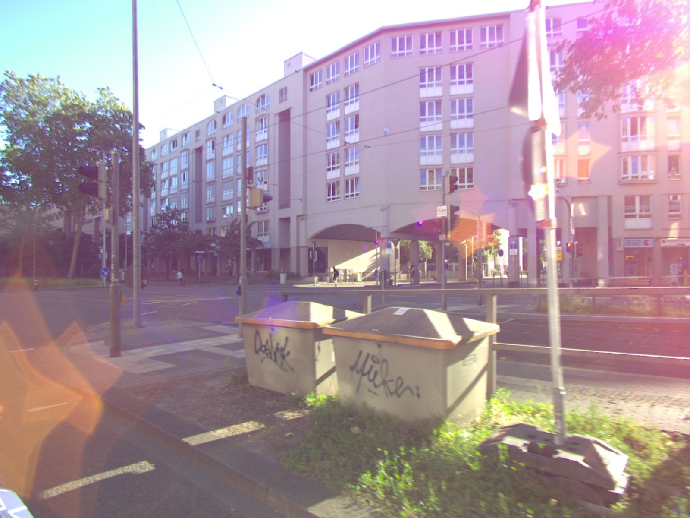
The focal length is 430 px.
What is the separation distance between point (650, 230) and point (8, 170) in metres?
61.2

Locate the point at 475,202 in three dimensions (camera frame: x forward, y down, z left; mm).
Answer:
(34143, -4263, -10112)

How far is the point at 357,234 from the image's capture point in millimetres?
44454

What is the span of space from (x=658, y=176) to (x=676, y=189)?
139 cm

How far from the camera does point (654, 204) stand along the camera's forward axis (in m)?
31.7

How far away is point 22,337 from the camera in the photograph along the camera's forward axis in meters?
8.98

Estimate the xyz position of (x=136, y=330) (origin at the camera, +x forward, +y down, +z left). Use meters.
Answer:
(9.37, 1.55, 4.64)

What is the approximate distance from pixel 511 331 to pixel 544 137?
787 centimetres

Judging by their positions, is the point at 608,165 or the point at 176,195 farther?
the point at 176,195

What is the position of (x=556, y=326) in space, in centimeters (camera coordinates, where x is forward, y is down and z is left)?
(1075, 159, -514)

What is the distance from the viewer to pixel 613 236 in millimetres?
32126

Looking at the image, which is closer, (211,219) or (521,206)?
(521,206)

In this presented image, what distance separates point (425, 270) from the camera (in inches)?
2235

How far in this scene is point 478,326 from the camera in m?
10.7

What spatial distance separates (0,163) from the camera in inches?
1771

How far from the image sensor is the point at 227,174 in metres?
51.6

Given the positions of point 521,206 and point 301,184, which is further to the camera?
point 301,184

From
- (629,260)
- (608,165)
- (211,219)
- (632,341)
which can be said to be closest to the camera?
(632,341)

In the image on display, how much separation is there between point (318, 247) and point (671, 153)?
2882 cm

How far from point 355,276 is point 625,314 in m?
34.6

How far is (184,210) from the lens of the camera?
5840 centimetres

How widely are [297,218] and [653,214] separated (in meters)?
28.7

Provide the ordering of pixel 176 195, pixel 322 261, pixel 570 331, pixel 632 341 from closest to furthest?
pixel 632 341, pixel 570 331, pixel 322 261, pixel 176 195
